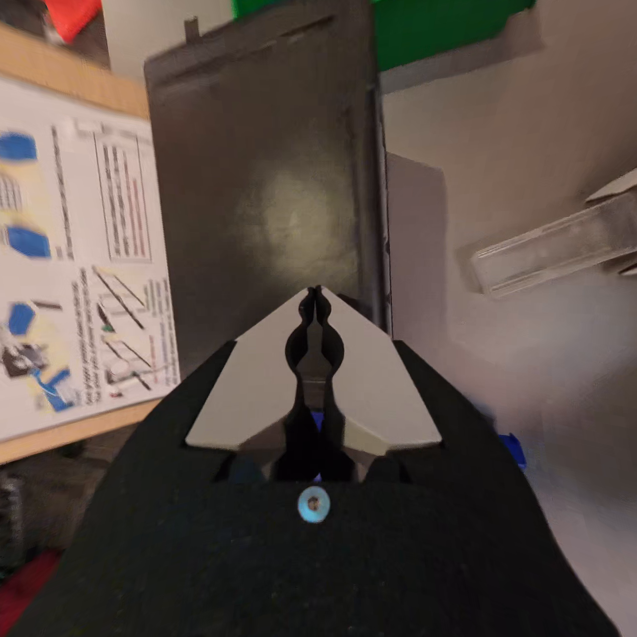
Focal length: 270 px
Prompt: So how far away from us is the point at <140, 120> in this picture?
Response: 27cm or so.

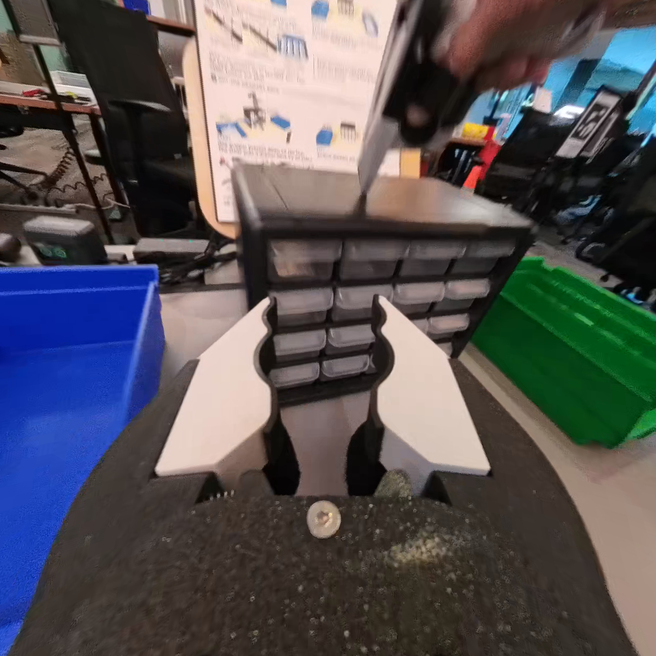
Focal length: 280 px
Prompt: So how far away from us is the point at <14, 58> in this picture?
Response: 275cm or so.

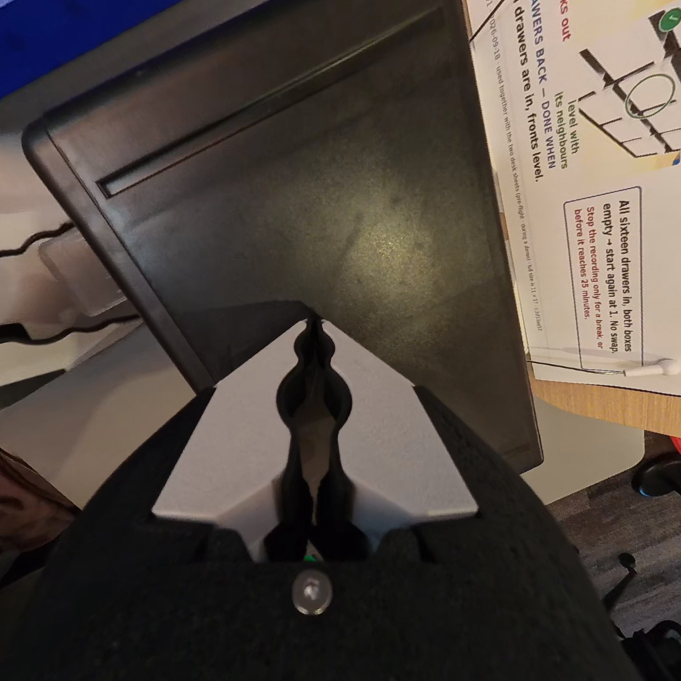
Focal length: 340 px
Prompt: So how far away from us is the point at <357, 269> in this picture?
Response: 15cm or so.

